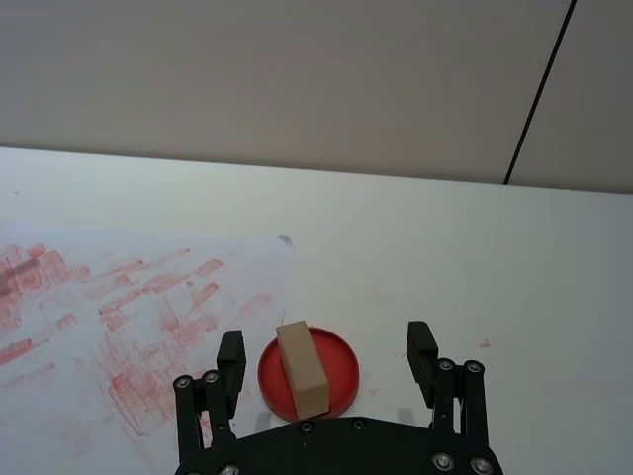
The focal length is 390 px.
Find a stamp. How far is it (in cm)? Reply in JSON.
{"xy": [300, 370], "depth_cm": 20.5}
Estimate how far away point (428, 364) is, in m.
0.156
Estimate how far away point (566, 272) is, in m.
0.341
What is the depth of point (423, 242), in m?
0.358
